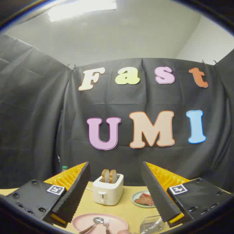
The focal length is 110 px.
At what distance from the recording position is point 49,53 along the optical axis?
1199mm

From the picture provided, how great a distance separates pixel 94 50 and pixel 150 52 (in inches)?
37.78

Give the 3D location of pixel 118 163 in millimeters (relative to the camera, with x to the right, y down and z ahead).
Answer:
(7, 412, 755)

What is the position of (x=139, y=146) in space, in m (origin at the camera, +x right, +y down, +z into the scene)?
(0.166, 0.251, 0.754)

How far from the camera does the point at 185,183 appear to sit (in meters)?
0.061

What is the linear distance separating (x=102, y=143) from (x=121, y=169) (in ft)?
0.926

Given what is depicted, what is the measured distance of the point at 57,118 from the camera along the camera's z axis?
36.58 inches

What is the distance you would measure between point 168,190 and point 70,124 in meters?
0.991

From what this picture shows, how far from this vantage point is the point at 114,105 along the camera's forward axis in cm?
88.6

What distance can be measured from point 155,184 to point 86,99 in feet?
3.249

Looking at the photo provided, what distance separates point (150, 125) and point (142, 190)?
1.751 feet

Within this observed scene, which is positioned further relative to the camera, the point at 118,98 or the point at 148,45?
the point at 148,45

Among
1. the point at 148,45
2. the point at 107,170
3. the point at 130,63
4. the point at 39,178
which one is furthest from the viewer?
the point at 148,45

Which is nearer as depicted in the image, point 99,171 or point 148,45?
point 99,171

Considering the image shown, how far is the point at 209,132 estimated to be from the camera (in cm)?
60.7

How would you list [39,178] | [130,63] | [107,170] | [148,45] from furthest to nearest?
[148,45], [130,63], [39,178], [107,170]

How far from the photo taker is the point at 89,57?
138.8cm

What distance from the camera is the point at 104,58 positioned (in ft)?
4.323

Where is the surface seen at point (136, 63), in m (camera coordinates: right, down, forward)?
(0.195, -0.632, 0.958)

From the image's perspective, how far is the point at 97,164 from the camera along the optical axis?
2.572 feet

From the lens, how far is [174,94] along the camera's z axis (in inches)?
30.64

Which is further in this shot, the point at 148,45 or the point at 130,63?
the point at 148,45

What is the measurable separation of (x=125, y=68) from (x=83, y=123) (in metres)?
0.737
